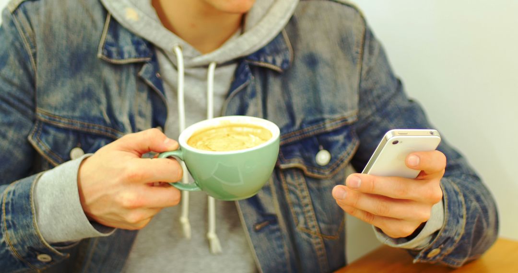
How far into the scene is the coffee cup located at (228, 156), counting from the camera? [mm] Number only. 646
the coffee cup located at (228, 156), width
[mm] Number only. 95
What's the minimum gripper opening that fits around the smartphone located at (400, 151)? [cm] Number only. 5.5
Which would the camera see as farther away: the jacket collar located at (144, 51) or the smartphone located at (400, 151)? jacket collar
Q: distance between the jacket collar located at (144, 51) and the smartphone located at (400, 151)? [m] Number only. 0.420
